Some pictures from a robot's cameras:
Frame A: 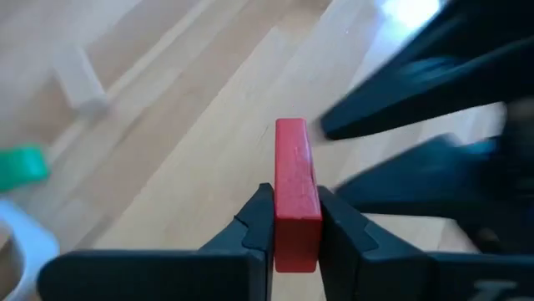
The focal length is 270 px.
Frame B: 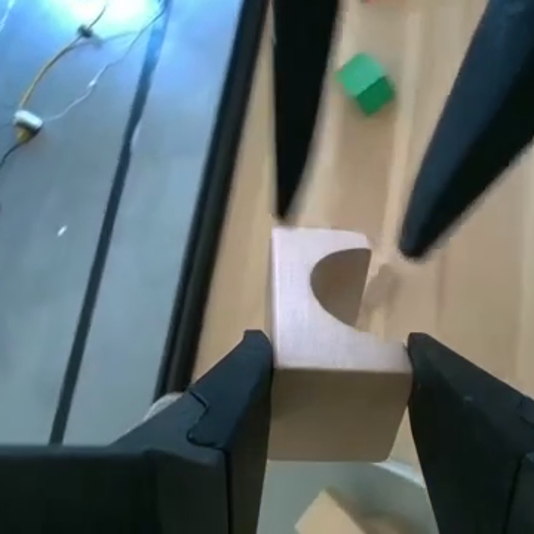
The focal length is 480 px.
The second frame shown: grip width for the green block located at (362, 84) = 4cm.
